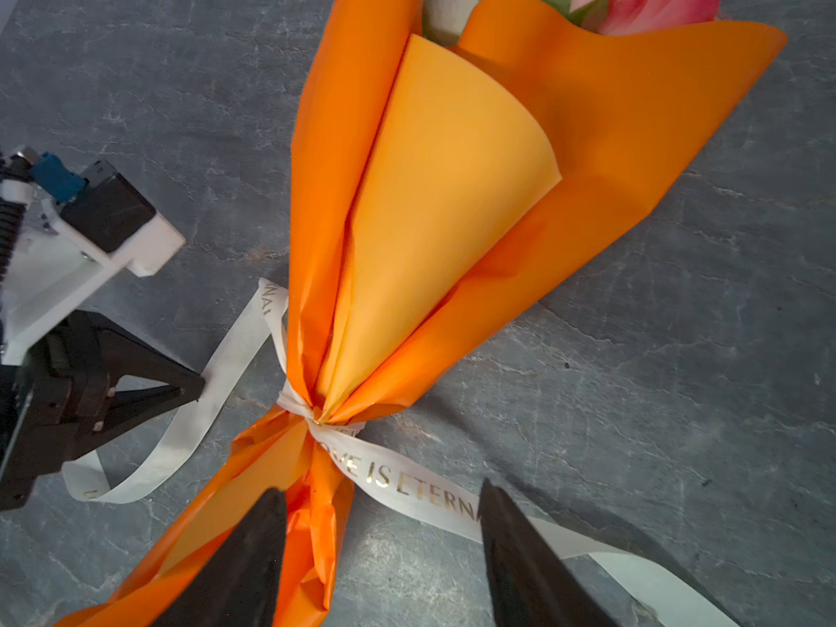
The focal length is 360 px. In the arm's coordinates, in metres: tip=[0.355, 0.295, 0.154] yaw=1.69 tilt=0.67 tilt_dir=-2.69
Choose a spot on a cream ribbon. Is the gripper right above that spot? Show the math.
Cream ribbon: pixel (402, 484)
Where the gripper would land: (432, 423)
Gap right in the picture ≈ -0.009 m
Gap up in the picture ≈ -0.020 m
Picture right, in the arm's axes = (cos(yaw), sin(yaw)) = (cos(1.69), sin(1.69)) = (-0.119, 0.993)
Picture up, in the arm's axes = (-sin(yaw), cos(yaw)) = (-0.993, -0.119)
Move = gap right · picture right + gap up · picture up = -0.009 · (-0.119, 0.993) + (-0.020) · (-0.993, -0.119) = (0.021, -0.007) m
Goal = tip + move = (0.355, 0.295) + (0.021, -0.007) = (0.376, 0.288) m
Length of the move = √(0.021² + (-0.007)²) = 0.022 m
Lined up (within 0.02 m)? 0.022 ≥ 0.02, so no
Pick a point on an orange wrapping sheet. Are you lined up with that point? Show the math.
Orange wrapping sheet: pixel (628, 102)
Where the gripper would land: (432, 423)
Gap right in the picture ≈ 0.103 m
Gap up in the picture ≈ 0.151 m
Picture right, in the arm's axes = (cos(yaw), sin(yaw)) = (cos(1.69), sin(1.69)) = (-0.119, 0.993)
Picture up, in the arm's axes = (-sin(yaw), cos(yaw)) = (-0.993, -0.119)
Move = gap right · picture right + gap up · picture up = 0.103 · (-0.119, 0.993) + 0.151 · (-0.993, -0.119) = (-0.162, 0.084) m
Goal = tip + move = (0.355, 0.295) + (-0.162, 0.084) = (0.193, 0.379) m
Length of the move = √((-0.162)² + 0.084²) = 0.182 m
Lined up (within 0.02 m)? 0.182 ≥ 0.02, so no
